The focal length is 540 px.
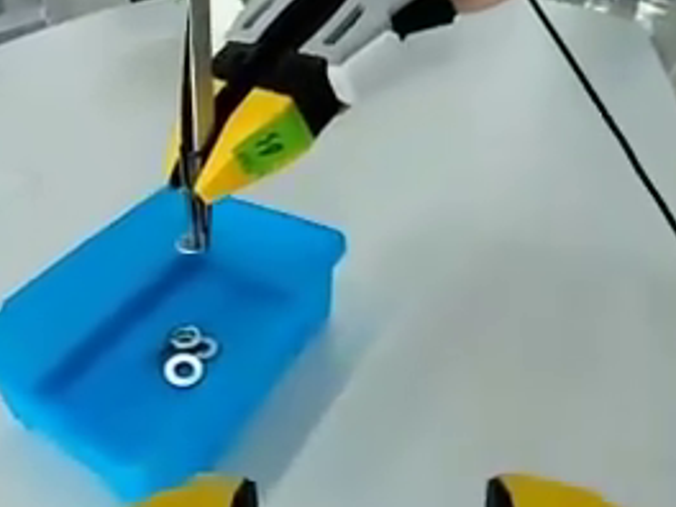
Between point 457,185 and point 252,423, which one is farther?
point 457,185

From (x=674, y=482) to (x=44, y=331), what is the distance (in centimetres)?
32.4

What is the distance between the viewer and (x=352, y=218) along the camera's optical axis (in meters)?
0.392

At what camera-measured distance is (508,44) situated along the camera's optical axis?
902 millimetres

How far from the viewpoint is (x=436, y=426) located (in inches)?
9.68

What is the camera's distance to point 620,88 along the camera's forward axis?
2.435 feet

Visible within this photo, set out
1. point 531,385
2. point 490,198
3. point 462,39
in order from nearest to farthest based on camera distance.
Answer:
point 531,385, point 490,198, point 462,39

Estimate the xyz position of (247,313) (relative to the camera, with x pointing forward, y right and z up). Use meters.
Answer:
(0.304, -0.052, -0.034)

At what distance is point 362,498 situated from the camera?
0.214 metres

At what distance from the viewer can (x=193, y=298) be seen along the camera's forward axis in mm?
312

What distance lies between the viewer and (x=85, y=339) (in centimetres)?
27.2

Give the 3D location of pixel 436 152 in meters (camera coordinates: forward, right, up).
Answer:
(0.494, 0.092, 0.094)

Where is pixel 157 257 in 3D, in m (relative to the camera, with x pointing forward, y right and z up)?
(0.316, -0.109, -0.003)

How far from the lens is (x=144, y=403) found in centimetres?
24.6

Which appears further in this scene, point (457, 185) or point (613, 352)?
point (457, 185)

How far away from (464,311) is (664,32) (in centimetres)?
120.2

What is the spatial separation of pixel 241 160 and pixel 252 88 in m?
0.040

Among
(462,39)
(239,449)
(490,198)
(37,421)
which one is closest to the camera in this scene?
(37,421)

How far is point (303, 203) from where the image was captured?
0.407m

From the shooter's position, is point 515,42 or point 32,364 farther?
point 515,42

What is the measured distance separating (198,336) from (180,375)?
26 mm

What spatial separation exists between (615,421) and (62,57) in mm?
886

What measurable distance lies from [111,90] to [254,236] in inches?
16.89
